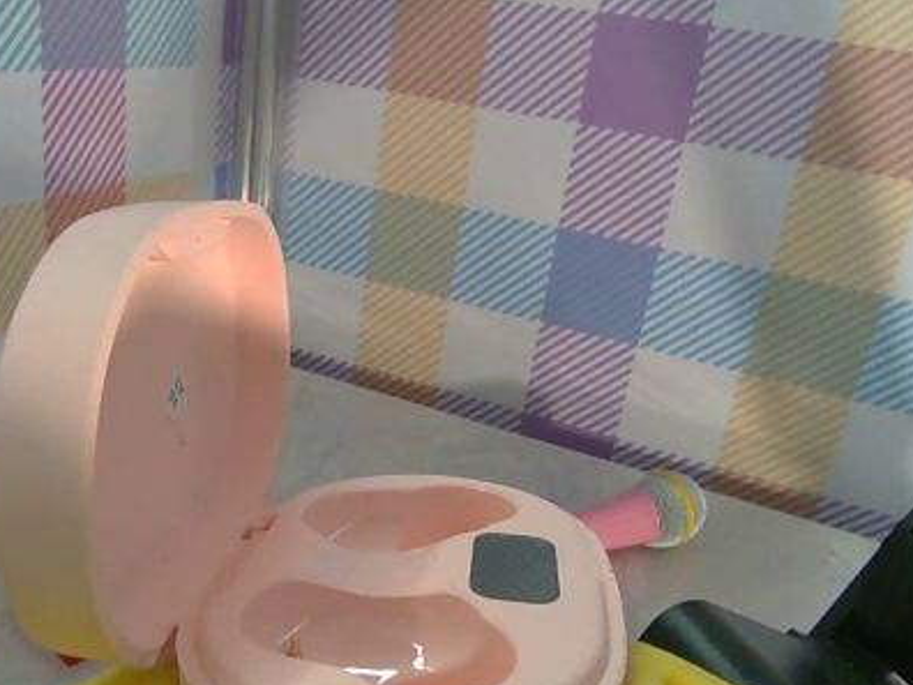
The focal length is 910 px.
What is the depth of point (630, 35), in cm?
71.5
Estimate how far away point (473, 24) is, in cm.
76.1
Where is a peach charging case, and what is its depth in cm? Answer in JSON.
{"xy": [397, 646], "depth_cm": 7.5}
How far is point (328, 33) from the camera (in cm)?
81.4
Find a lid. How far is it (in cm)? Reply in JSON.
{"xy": [141, 388], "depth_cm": 8.0}
